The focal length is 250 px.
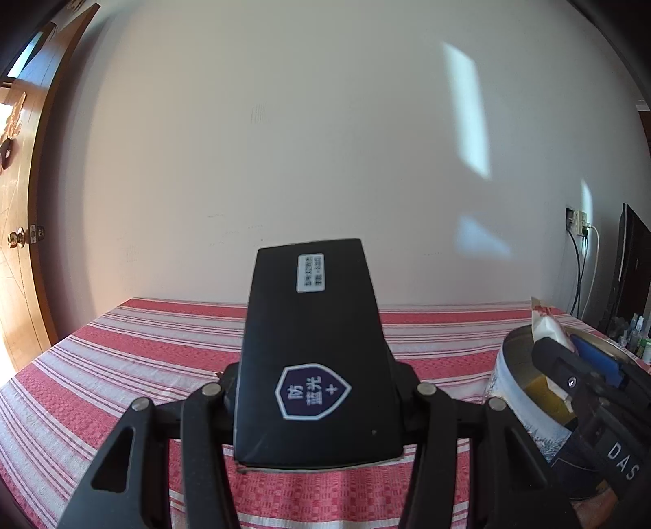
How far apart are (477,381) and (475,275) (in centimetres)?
37.2

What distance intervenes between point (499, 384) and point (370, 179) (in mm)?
427

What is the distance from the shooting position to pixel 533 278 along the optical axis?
1.773ft

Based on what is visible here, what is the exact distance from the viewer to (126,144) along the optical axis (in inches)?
16.69

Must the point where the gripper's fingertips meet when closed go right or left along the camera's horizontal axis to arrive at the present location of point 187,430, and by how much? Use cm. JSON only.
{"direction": "left", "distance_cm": 3.6}

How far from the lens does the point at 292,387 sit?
6.7 centimetres

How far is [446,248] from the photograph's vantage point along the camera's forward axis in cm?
51.2

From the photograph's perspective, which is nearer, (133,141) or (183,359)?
(183,359)

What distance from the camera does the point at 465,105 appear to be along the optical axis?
42.2 centimetres

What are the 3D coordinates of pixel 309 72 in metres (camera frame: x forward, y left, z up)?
(0.405, 0.020, 0.446)

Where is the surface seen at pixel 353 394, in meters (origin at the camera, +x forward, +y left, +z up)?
(0.065, -0.010, -0.033)

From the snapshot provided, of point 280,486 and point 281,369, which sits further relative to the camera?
point 280,486

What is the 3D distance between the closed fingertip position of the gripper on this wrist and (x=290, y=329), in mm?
51

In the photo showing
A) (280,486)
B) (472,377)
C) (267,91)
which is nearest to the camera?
(280,486)

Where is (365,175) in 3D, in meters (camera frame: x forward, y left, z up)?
(0.470, -0.095, 0.209)

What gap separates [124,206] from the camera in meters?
0.465

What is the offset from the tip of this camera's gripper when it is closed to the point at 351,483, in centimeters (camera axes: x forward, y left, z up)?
(1.6, -2.6, -12.6)

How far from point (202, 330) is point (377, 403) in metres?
0.383

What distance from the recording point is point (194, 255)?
502 millimetres

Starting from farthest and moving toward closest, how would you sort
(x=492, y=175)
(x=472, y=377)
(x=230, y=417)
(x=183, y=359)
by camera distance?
(x=492, y=175) → (x=183, y=359) → (x=472, y=377) → (x=230, y=417)

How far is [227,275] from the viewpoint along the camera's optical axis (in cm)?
51.5

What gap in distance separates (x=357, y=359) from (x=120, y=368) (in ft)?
1.103

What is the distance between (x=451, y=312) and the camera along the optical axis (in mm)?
467

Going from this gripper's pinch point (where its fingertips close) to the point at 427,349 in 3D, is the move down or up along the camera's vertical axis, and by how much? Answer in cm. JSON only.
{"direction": "down", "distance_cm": 6.9}

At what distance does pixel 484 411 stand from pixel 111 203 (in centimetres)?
75.6

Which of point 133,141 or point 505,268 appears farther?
point 505,268

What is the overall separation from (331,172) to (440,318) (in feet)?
1.172
